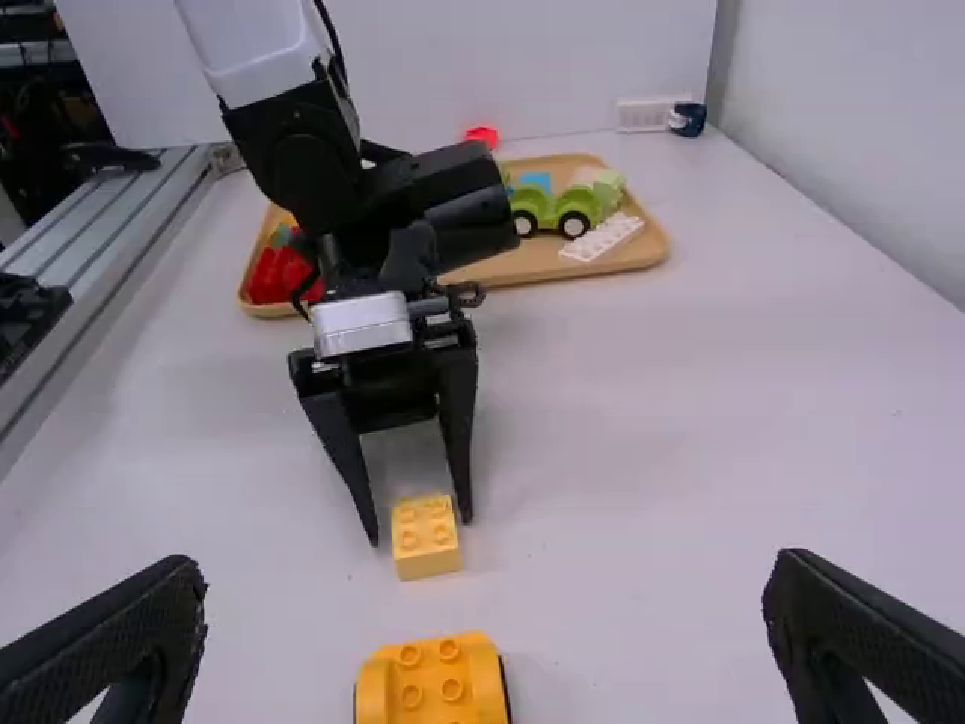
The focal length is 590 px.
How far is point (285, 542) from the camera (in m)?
0.314
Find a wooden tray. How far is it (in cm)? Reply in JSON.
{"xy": [534, 263], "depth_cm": 52.3}
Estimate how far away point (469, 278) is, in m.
0.511
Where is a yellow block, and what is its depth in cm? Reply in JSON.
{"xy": [424, 521], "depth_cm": 29.4}
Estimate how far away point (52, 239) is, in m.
0.571
